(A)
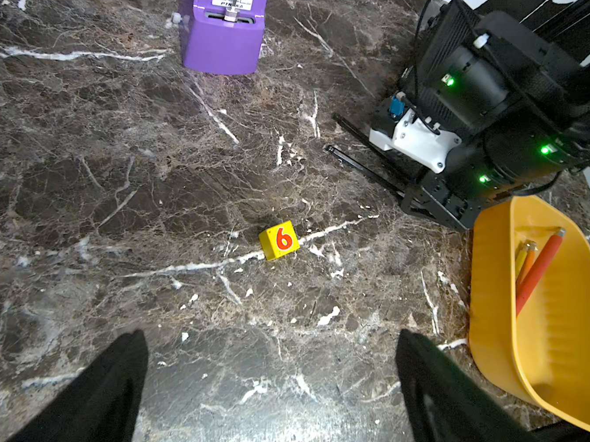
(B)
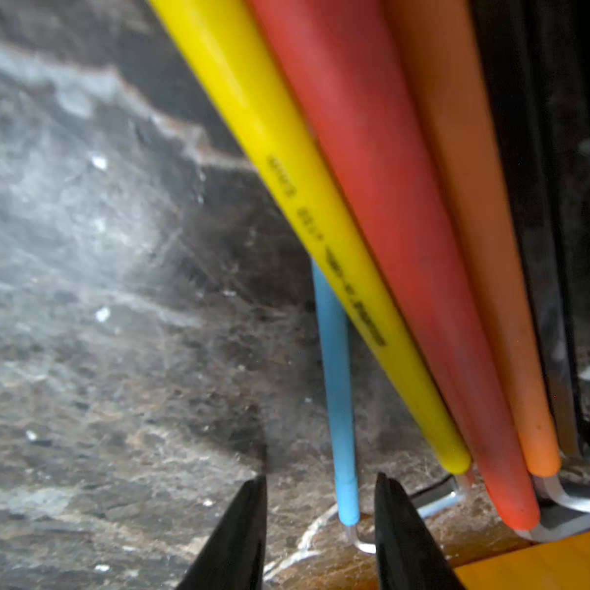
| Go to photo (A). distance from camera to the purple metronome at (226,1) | 0.300 metres |
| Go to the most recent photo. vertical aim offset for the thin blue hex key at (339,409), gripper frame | up: 0.026 metres |
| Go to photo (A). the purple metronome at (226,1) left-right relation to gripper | left |
